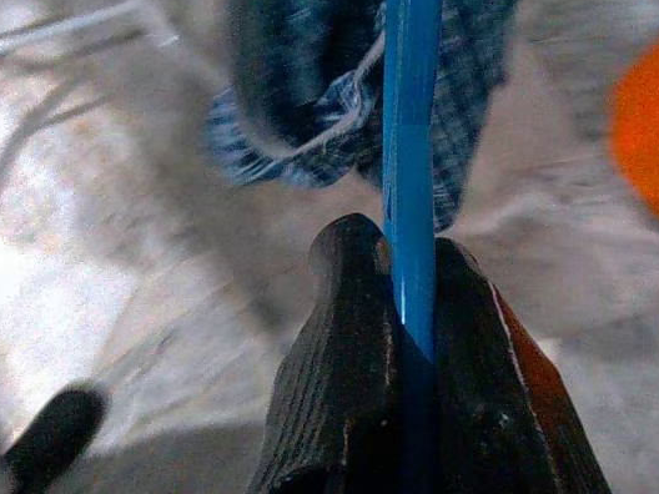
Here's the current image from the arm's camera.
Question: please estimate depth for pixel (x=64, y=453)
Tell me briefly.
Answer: It's 613 mm away.

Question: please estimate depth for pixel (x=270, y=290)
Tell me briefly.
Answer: It's 729 mm away.

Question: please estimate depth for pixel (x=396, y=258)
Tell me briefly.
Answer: It's 73 mm away.

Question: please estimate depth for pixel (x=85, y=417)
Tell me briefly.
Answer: It's 621 mm away.

